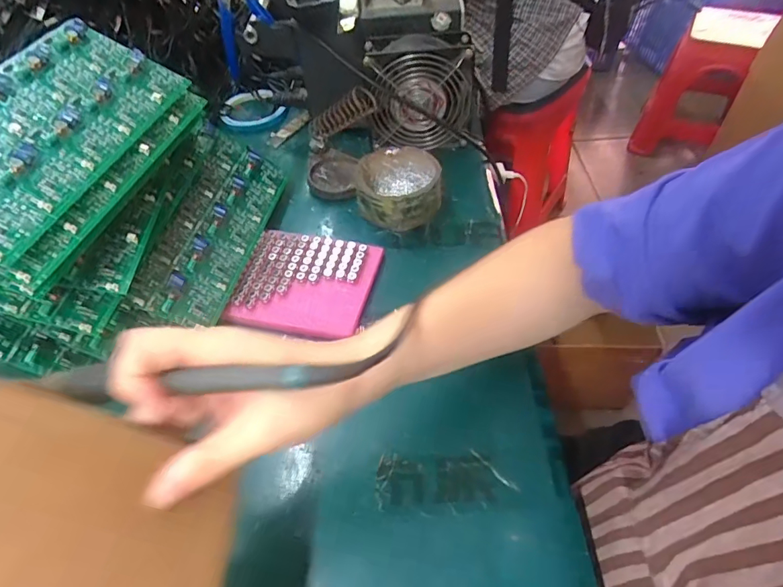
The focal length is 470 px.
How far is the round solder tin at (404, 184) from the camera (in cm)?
50.1
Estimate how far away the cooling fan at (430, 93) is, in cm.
53.7
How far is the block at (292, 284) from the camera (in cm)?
44.3
